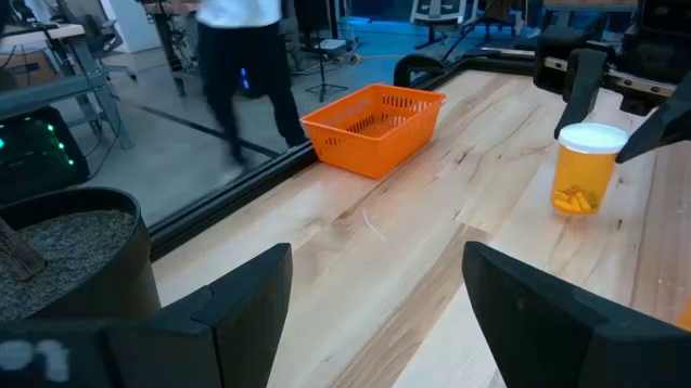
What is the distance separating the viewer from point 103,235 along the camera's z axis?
0.201 metres

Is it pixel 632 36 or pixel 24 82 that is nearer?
pixel 632 36

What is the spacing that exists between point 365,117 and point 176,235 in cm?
28.2

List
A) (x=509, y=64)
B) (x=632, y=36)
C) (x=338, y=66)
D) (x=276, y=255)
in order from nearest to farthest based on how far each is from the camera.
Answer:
(x=276, y=255), (x=632, y=36), (x=509, y=64), (x=338, y=66)

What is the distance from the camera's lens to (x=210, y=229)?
338 mm

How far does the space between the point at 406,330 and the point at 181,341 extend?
0.662ft

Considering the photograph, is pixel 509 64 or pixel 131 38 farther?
pixel 131 38

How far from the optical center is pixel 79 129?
2.832 m

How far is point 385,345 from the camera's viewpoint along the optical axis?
0.730 ft

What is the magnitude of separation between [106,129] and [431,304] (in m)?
3.275

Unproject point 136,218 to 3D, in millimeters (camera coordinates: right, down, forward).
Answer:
(-117, 14, 195)

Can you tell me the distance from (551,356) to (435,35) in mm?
4508

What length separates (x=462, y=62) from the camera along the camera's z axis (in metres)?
0.695

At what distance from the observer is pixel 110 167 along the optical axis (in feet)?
7.583

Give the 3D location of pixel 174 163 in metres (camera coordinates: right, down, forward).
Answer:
(-1.115, -0.201, 2.289)

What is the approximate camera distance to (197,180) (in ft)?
6.787

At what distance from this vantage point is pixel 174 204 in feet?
6.158

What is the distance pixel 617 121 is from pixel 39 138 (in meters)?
2.642

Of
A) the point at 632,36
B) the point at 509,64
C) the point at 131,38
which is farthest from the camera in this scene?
the point at 131,38

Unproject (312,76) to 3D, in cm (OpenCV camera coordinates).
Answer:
(-33.6, -121.6, 364.7)

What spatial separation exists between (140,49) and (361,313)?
16.331 feet

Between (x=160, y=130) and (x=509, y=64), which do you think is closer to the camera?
(x=509, y=64)

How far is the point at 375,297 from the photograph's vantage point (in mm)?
255
